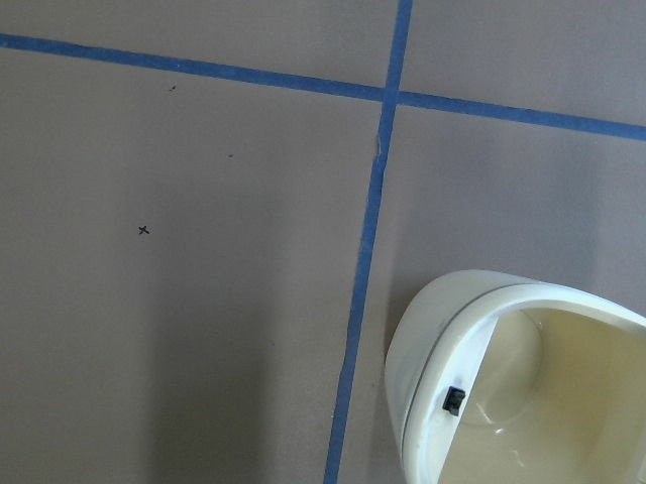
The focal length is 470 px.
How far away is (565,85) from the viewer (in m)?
0.348

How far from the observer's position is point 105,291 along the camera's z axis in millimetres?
353

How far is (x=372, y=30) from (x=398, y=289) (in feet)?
0.637

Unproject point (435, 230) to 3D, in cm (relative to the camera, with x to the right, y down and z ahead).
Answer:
(8.4, -0.8, 35.2)

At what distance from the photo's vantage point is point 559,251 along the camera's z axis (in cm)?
35.4

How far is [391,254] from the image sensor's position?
35.3cm

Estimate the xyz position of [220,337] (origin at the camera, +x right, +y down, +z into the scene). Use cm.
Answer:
(-7.9, 7.4, 35.6)

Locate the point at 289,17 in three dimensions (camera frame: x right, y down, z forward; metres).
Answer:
(-0.026, -0.164, 0.344)

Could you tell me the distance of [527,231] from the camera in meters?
0.353

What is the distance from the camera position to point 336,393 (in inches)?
14.11

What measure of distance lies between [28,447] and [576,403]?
0.407 meters

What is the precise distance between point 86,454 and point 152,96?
27.9 cm

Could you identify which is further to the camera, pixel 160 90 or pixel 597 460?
pixel 160 90

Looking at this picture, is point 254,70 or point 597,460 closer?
point 597,460

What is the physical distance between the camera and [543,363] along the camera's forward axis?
13.93 inches

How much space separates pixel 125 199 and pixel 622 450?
37.1 cm

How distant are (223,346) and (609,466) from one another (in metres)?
0.268

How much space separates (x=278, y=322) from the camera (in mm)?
355

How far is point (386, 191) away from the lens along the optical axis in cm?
35.1

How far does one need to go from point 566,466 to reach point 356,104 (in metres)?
0.289
